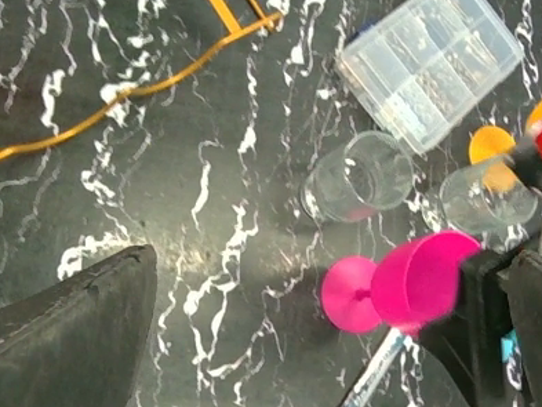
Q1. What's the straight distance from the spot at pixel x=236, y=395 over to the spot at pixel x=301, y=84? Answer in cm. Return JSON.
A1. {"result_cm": 30.8}

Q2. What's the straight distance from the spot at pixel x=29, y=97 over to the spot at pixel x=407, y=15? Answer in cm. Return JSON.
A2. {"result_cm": 37.8}

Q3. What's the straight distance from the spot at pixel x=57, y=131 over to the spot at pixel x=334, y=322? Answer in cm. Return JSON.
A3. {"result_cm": 30.4}

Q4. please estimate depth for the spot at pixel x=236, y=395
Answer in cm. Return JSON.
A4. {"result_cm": 53.8}

